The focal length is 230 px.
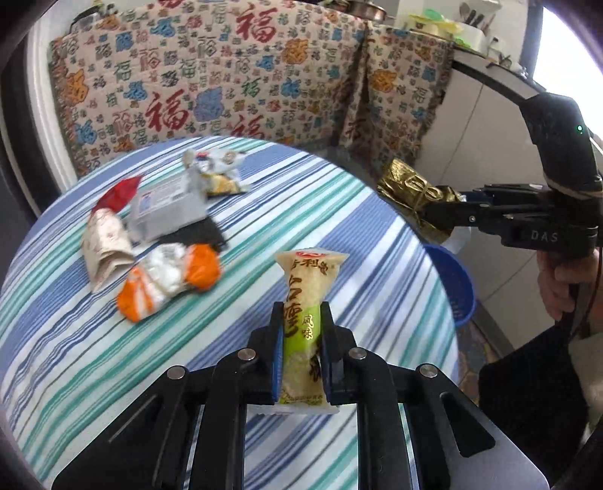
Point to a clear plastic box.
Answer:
(170, 205)

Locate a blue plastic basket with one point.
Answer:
(452, 283)

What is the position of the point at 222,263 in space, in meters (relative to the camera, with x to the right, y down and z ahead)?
(-0.077, 0.014, 0.226)

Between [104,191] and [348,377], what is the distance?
0.42m

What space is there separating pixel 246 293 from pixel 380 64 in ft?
2.73

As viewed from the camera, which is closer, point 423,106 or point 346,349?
point 346,349

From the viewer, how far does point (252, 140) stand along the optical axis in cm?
41.6

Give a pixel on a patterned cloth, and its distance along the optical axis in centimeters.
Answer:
(226,75), 47.7 centimeters

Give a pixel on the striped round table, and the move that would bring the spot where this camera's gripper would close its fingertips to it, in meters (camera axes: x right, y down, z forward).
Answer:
[339,211], offset (0.055, -0.085, 0.170)

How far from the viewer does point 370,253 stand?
0.858ft

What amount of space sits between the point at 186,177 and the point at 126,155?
0.29 meters

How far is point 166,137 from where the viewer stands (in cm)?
50.9

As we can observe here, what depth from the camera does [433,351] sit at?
19.1cm

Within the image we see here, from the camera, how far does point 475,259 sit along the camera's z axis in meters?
0.60

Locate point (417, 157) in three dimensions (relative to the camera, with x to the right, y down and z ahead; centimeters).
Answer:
(42.5, -33.1, 70.8)

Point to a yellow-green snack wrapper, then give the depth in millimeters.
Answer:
(307, 302), 113 millimeters

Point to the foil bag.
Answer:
(411,185)

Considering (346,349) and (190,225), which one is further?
(190,225)

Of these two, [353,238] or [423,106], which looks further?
[423,106]

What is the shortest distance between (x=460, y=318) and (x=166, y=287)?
65.8 cm

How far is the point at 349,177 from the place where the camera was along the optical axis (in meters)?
0.36

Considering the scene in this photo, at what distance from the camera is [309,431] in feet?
0.45

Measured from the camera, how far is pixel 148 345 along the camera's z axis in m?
0.16
